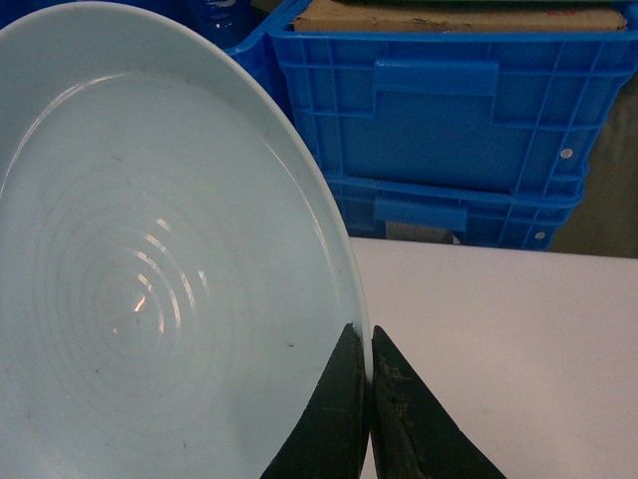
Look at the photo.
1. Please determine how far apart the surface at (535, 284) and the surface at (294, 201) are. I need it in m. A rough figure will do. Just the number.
0.37
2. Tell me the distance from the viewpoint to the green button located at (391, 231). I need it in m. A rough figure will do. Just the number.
No green button visible.
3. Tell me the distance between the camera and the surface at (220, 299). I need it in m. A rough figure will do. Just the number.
0.12
